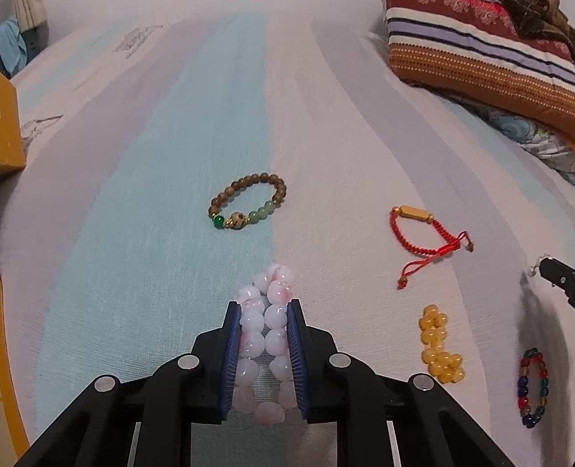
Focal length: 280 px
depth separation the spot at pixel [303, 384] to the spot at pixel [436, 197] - 19 centimetres
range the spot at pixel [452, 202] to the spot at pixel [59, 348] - 37 centimetres
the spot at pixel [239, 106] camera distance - 33 centimetres
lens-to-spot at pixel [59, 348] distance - 11 centimetres
